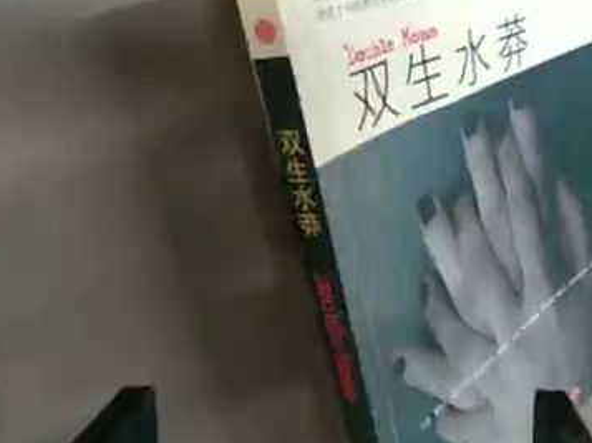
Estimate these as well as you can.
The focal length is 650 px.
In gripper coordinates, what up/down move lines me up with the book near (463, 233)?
Up 3.0 centimeters.
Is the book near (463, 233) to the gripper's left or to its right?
Right.
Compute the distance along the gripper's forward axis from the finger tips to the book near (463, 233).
About 5.7 centimeters.
